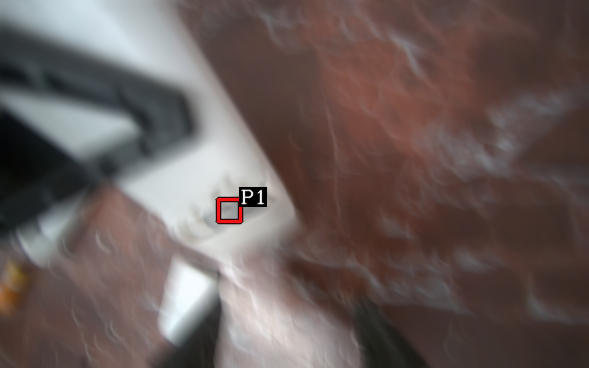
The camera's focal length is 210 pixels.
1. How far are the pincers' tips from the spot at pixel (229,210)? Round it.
5 centimeters
